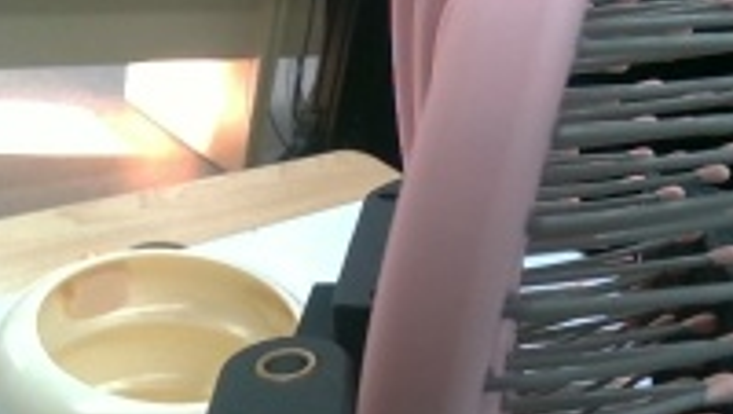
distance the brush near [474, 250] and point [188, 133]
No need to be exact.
approx. 2.08 metres

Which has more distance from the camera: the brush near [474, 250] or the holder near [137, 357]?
the holder

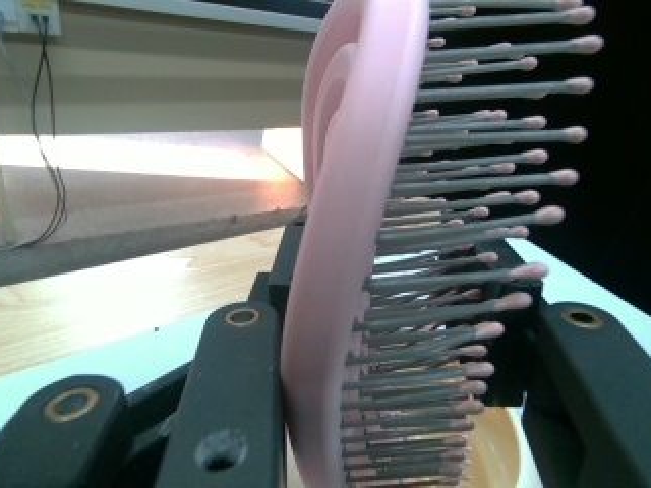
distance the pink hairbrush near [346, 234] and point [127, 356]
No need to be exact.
approx. 0.25 metres

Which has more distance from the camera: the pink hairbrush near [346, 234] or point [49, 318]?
point [49, 318]

